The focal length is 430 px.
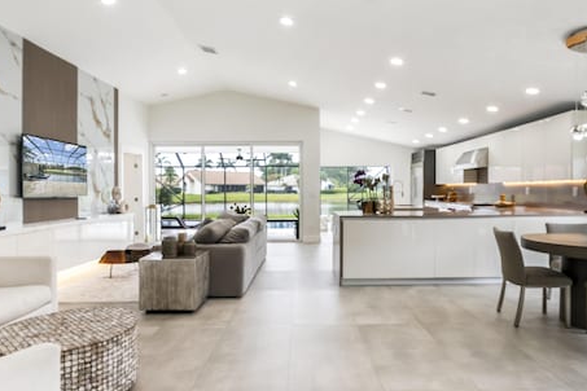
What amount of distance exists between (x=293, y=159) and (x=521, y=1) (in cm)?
668

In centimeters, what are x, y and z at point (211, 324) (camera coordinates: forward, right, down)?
(378, -70, 112)

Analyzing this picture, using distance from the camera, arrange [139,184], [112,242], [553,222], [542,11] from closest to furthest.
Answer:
[542,11]
[553,222]
[112,242]
[139,184]

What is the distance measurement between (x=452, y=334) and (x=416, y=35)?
9.57 feet

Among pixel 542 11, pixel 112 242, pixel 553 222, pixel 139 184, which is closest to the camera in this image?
pixel 542 11

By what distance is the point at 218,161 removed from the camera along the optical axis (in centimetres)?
974

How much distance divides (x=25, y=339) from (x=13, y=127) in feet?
13.0

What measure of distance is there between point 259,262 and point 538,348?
153 inches

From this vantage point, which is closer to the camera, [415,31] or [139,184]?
[415,31]

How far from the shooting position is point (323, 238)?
9.86 metres

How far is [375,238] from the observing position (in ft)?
16.8

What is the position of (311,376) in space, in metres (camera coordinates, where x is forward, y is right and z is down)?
(2.71, 0.12, 1.15)

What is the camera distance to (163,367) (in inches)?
114

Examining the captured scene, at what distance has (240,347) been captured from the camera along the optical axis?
10.6 feet

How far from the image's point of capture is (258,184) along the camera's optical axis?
31.9ft

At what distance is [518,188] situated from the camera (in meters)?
7.23

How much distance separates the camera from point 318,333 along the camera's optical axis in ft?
11.5

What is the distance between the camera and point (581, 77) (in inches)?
178

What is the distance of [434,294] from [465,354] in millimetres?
1746

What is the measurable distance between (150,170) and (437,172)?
7.10 metres

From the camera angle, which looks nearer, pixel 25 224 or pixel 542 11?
pixel 542 11

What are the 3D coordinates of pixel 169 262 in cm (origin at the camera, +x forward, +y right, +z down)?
(414, -117, 63)

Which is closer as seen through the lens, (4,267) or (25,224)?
(4,267)
